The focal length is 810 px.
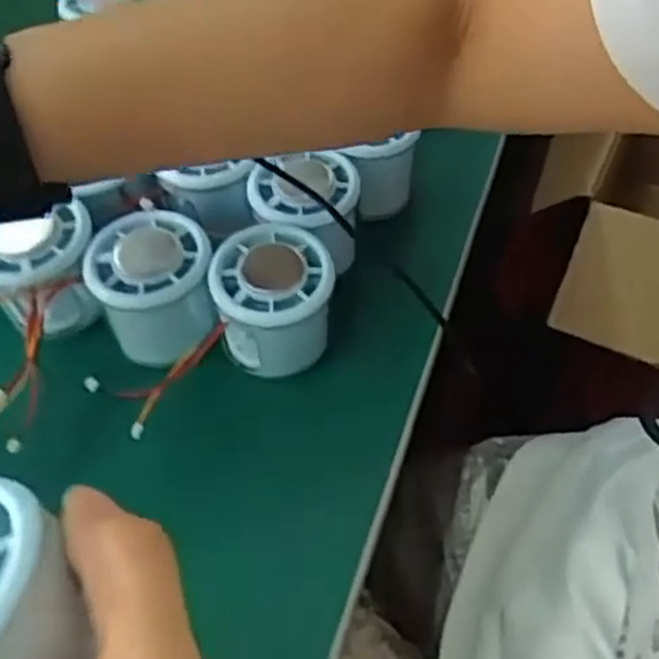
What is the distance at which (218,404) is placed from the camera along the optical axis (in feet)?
1.423

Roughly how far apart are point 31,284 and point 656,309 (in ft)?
1.308

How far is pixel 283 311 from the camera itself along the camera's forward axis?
1.229 feet

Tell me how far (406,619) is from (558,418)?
16.6 centimetres

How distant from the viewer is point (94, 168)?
29.1cm

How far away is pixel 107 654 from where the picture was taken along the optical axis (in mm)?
206

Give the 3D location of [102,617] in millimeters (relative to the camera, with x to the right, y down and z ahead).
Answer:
(-52, 67, 211)

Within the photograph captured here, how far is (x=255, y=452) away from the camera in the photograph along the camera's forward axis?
44.0 centimetres

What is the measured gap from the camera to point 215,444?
43.6 cm

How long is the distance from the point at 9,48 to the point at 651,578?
12.30 inches

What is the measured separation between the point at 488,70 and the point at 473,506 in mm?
303

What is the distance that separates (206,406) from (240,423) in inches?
0.79

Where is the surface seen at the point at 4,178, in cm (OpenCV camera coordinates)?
(-10.9, -5.2, 28.6)

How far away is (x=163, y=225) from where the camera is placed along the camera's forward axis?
0.403 m

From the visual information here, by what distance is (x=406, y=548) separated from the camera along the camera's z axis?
522mm

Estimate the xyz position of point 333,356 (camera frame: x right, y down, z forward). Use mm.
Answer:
(3, 13, 443)

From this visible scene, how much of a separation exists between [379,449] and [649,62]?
0.849 ft

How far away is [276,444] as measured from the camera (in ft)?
1.449
